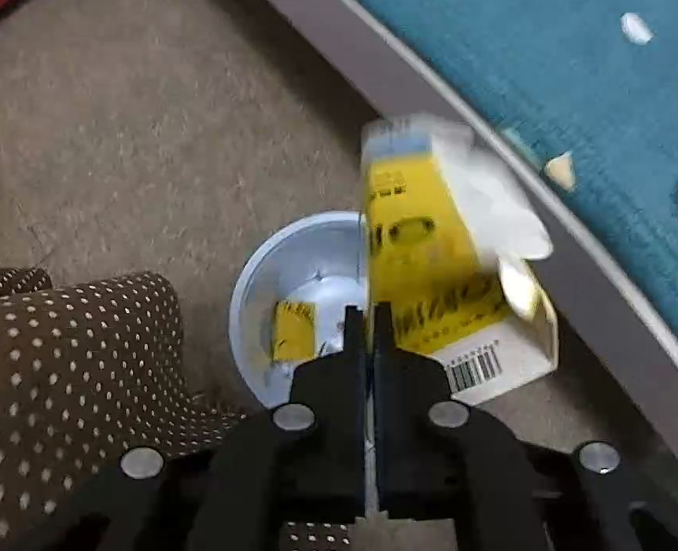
(1) How far would I have to move to get from the point at 234,373 to the point at 27,508 in a straight line? Report lengths in centimetres. No need to be exact. Format: JSON
Solution: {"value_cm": 65}
(2) What depth would a depth sensor at the camera report for the point at 260,453? Report lengths in centimetres. No need to be exact. Format: JSON
Solution: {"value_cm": 7}
(3) Work out how far the point at 646,52 is from the camera's viewpoint. Report lengths in centimetres. No need to be exact. Format: JSON
Solution: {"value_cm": 42}
(4) So how far is the point at 245,12 from the point at 260,453? Report lengths in centimetres. No need to be exact. Format: JSON
Solution: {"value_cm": 99}
(5) Okay, how far behind the point at 234,373 does the point at 245,12 sit? Report lengths in centimetres. No need to be exact. Format: JSON
Solution: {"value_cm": 11}
(6) What's the z-distance of the point at 53,383 from the camera? Report lengths in centimetres. No need to be exact. Format: JSON
Solution: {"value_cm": 17}
(7) How do the point at 47,7 and the point at 27,508 compare, which is closer to the camera? Format: JSON
Solution: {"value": "point at 27,508"}
